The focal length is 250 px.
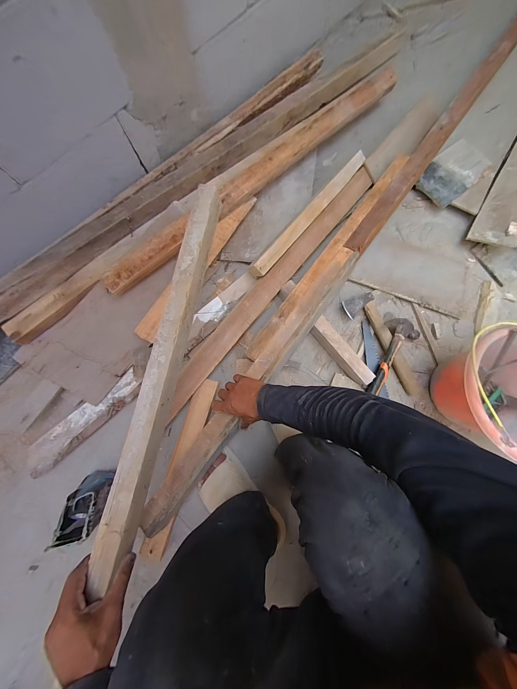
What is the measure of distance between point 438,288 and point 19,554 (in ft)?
4.549

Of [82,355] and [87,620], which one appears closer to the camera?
[87,620]

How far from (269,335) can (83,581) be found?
52.5 cm

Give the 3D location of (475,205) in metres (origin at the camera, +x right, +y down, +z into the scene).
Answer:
(0.681, -0.437, 0.789)

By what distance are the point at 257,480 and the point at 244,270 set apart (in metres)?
0.607

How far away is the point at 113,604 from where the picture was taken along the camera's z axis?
0.372 m

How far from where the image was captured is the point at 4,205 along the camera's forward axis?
55.8 cm

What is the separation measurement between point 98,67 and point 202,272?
577mm

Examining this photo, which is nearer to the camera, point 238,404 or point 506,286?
point 238,404

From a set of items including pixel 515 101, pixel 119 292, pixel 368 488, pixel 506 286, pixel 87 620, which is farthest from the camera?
pixel 515 101

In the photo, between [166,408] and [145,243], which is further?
[145,243]

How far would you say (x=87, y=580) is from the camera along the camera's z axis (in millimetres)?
380

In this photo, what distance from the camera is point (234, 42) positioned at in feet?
2.233

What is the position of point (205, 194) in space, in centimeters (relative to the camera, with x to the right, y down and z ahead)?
(-10.6, -29.8, 50.0)

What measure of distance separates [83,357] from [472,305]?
1.107m

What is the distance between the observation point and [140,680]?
0.666 feet

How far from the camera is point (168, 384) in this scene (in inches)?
17.76

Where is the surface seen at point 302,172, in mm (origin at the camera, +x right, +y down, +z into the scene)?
(145, -567, 831)

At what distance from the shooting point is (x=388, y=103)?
3.018ft

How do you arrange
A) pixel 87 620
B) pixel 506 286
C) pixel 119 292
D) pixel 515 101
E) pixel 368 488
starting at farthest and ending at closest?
pixel 515 101 → pixel 506 286 → pixel 119 292 → pixel 87 620 → pixel 368 488

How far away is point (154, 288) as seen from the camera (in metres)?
0.684

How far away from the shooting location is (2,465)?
2.349ft

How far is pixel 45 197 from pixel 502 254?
1.285m
